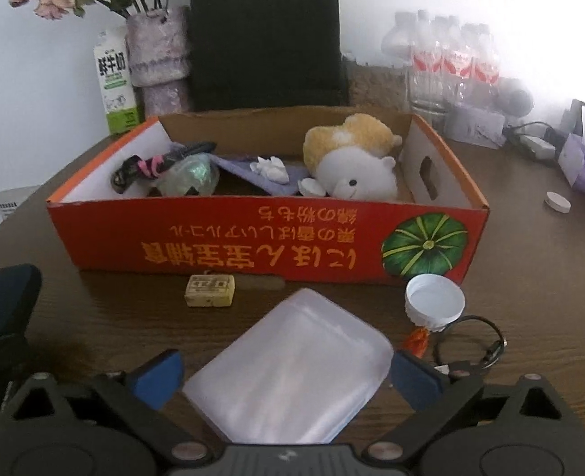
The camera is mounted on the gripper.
How far from the camera would you say point [316, 60] is (centimeters)? A rough figure will do. Leave out the unit.
Answer: 49
depth check: point [57, 47] beyond point [483, 325]? Write 1 for yes and 0 for no.
Answer: 1
what is distance of point [136, 74] to the camera
(in centimeters) A rough figure will do. Leave out the unit.
Answer: 53
